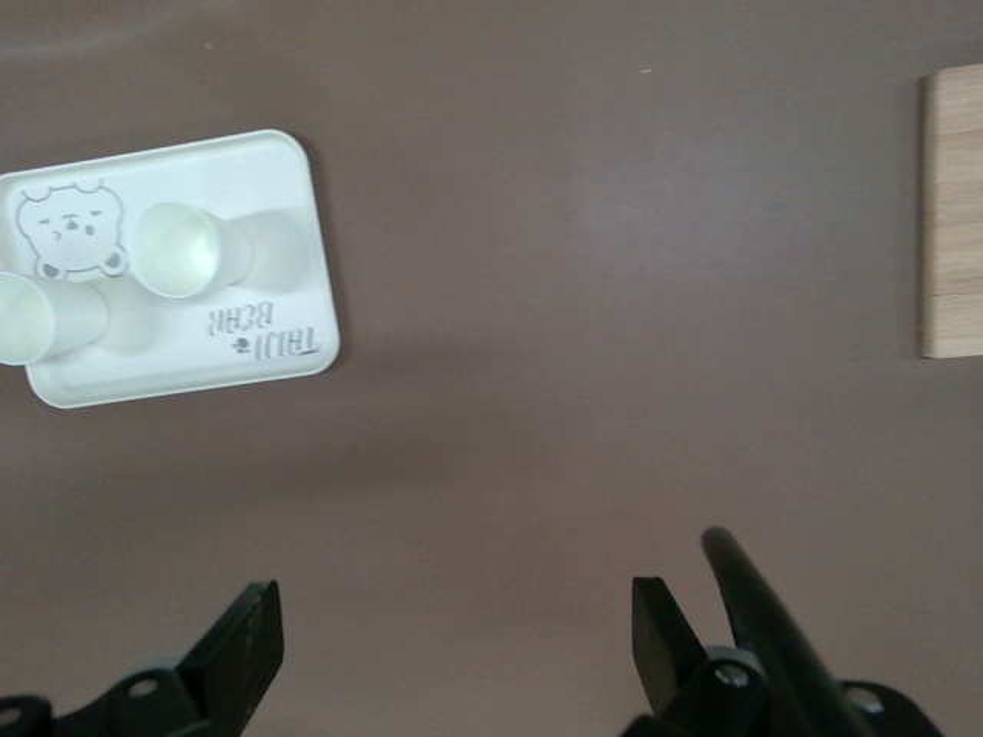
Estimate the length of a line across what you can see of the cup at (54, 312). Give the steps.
True size: about 6.5 cm
Edges: (54, 280), (54, 355)
Size in pixels = 355 - 280 = 75 px
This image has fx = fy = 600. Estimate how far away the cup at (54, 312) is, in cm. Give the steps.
Depth = focal length * true size / size in pixels = 600 * 6.5 / 75 = 52.0 cm
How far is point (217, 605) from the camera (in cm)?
60.5
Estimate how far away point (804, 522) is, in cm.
55.5
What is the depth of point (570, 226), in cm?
52.6
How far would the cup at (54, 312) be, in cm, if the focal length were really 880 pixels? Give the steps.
Depth = focal length * true size / size in pixels = 880 * 6.5 / 75 = 76.3 cm
